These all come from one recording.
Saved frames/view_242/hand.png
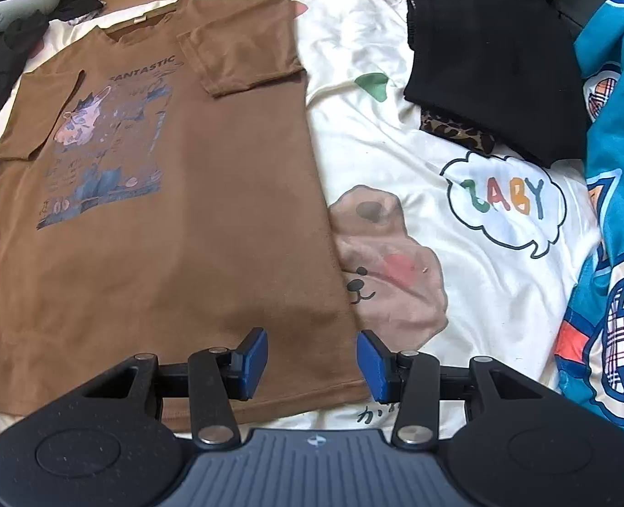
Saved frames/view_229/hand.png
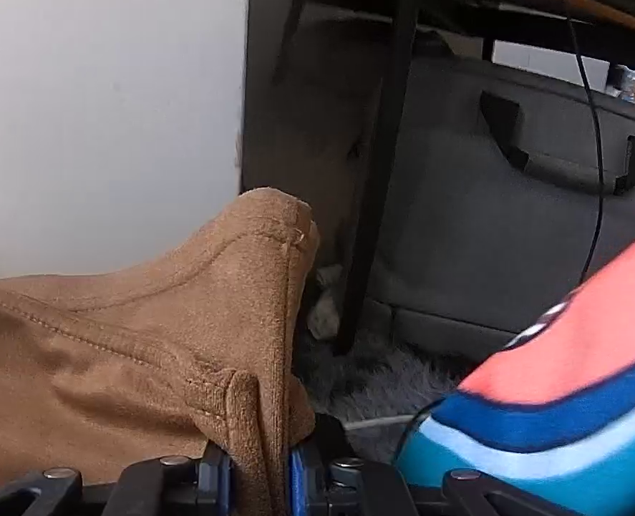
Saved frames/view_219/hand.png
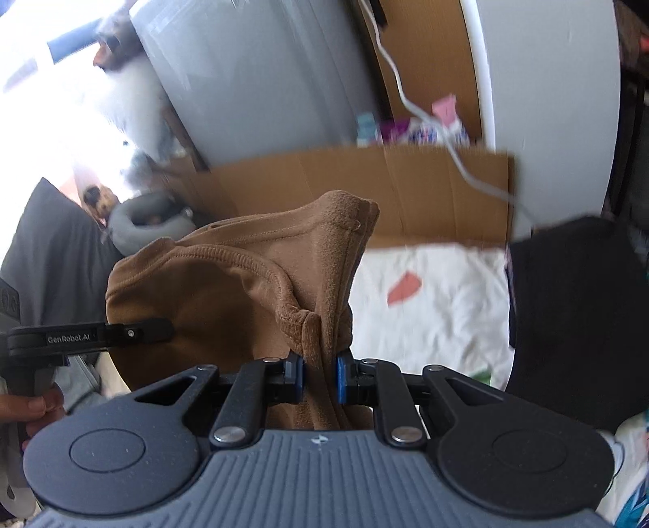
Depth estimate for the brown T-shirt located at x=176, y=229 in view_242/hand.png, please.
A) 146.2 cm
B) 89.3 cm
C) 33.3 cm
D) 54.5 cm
C
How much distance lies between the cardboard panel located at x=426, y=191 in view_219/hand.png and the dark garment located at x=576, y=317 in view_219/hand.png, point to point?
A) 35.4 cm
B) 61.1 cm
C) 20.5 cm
A
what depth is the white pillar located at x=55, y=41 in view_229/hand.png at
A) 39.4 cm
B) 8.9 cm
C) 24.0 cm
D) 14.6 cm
C
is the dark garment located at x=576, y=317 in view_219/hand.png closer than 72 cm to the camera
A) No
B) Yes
B
